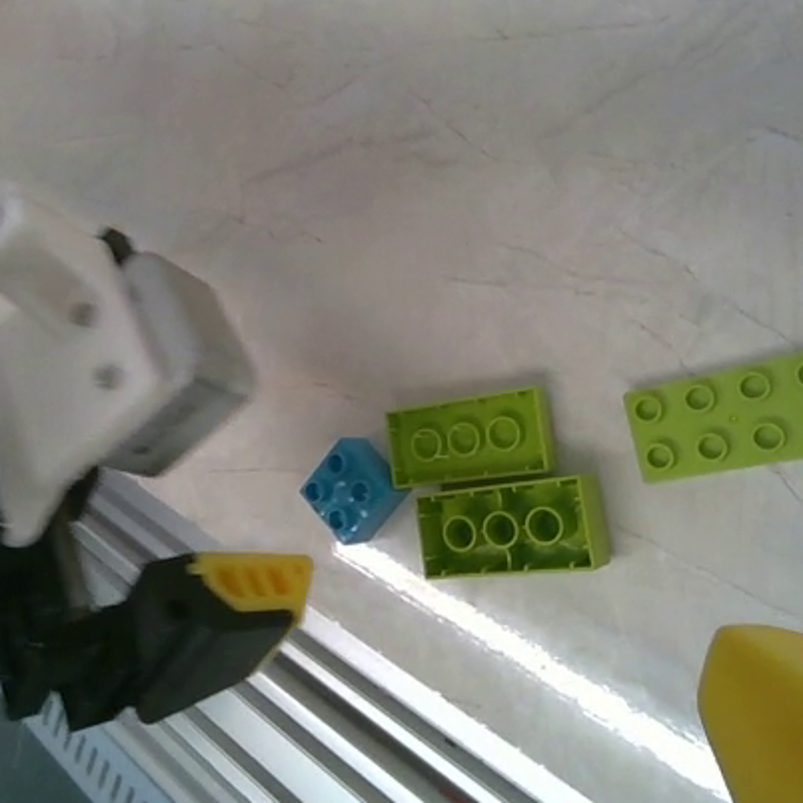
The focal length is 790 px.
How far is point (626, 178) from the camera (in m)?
0.283
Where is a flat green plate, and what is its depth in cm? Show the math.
Pixel: (746, 410)
Edges: (734, 365), (754, 465)
Span in the image = sqrt((754 - 734)^2 + (465 - 365)^2) = 102 px
Actual span: about 3.2 cm
Depth = focal length * actual span / span in the image = 790 * 3.2 / 102 = 24.8 cm
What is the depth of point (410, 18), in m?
0.342
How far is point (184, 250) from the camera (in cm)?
41.5
